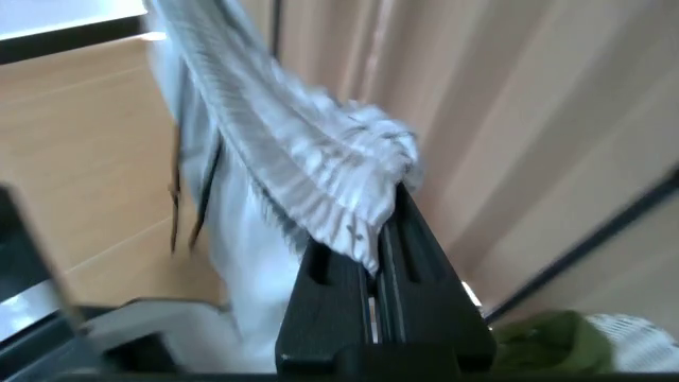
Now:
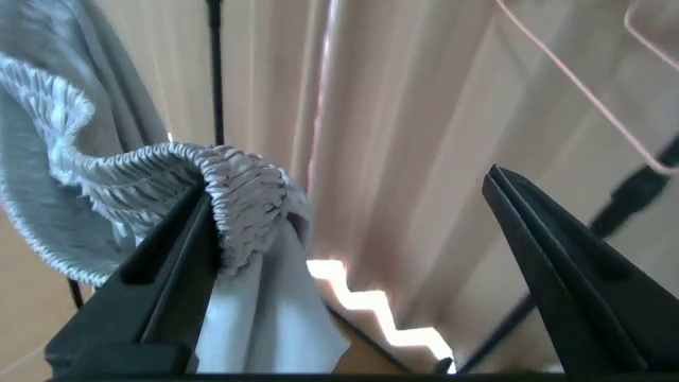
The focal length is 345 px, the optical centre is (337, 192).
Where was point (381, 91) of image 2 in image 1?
[446, 28]
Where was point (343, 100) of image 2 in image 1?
[403, 36]
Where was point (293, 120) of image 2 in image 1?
[347, 56]
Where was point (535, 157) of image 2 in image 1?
[606, 108]
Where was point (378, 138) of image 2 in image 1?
[435, 79]
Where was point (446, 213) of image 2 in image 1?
[495, 164]
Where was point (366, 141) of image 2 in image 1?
[422, 82]
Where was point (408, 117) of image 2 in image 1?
[472, 57]
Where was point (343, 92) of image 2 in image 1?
[404, 27]
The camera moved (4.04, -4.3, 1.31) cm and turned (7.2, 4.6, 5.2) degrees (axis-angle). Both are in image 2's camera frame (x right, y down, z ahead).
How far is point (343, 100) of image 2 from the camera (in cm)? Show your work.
Same point in image 1: (403, 36)
Lens distortion: small
Corrected for the turn = (403, 36) rotated by (-7.2, -4.6, -5.2) degrees = (361, 83)
Disparity in x = 361 - 343 = 18 px
Pixels from centre = 361 - 337 = 24 px
Depth = (focal length * move right - pixels from centre * move ahead) / disparity = (345 * 4.04 - 24 * 1.31) / 18 = (1393.8 - 31.44) / 18 = 1362.36 / 18 = 75.7 cm
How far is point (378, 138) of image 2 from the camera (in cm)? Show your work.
Same point in image 1: (435, 79)
Lens distortion: small
Corrected for the turn = (435, 79) rotated by (-7.2, -4.6, -5.2) degrees = (395, 120)
Disparity in y = 120 - 138 = -18 px
Pixels from centre = 120 - 192 = -72 px
Depth = (focal length * move down - pixels from centre * move ahead) / disparity = (345 * (-4.3) - (-72) * 1.31) / (-18) = (-1483.5 - (-94.32)) / (-18) = -1389.18 / (-18) = 77.2 cm
